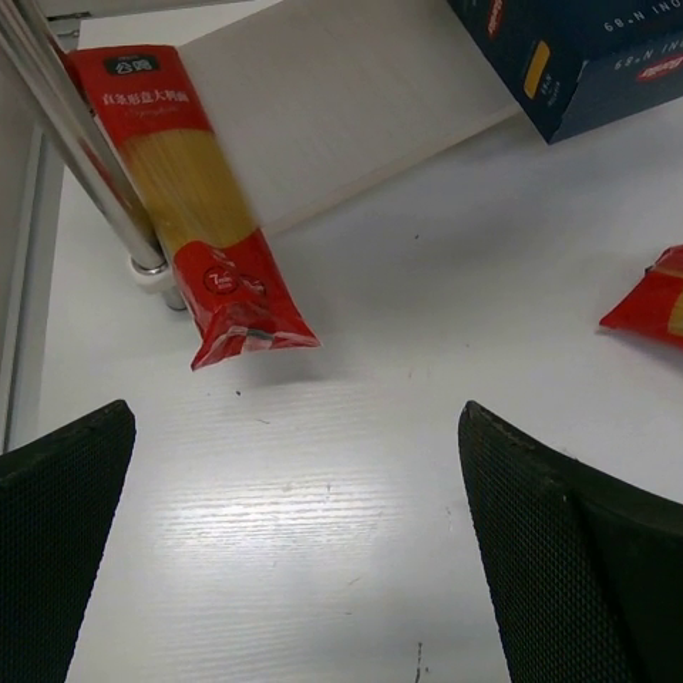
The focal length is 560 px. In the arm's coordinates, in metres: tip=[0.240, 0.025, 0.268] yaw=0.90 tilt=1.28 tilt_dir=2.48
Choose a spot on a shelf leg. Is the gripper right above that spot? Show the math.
Shelf leg: at (73, 135)
Where the gripper would land: (327, 515)
Gap right in the image ≈ -0.115 m
Gap up in the image ≈ 0.156 m
Image right, in the arm's axes = (cos(yaw), sin(yaw)) = (cos(0.90), sin(0.90)) = (0.622, 0.783)
Image up, in the arm's axes = (-sin(yaw), cos(yaw)) = (-0.783, 0.622)
Move = gap right * image right + gap up * image up = -0.115 * (0.622, 0.783) + 0.156 * (-0.783, 0.622) = (-0.194, 0.007) m
Target = tip + move = (0.240, 0.025) + (-0.194, 0.007) = (0.046, 0.032) m
Length of the move = sqrt((-0.194)^2 + 0.007^2) = 0.194 m
Lined up (within 0.02 m)? 0.194 >= 0.02, so no
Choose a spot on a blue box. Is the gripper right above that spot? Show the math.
Blue box: at (612, 64)
Where the gripper would land: (327, 515)
Gap right in the image ≈ 0.188 m
Gap up in the image ≈ 0.259 m
Image right, in the arm's axes = (cos(yaw), sin(yaw)) = (cos(0.90), sin(0.90)) = (0.622, 0.783)
Image up, in the arm's axes = (-sin(yaw), cos(yaw)) = (-0.783, 0.622)
Move = gap right * image right + gap up * image up = 0.188 * (0.622, 0.783) + 0.259 * (-0.783, 0.622) = (-0.086, 0.308) m
Target = tip + move = (0.240, 0.025) + (-0.086, 0.308) = (0.154, 0.333) m
Length of the move = sqrt((-0.086)^2 + 0.308^2) = 0.320 m
Lined up (within 0.02 m)? 0.320 >= 0.02, so no
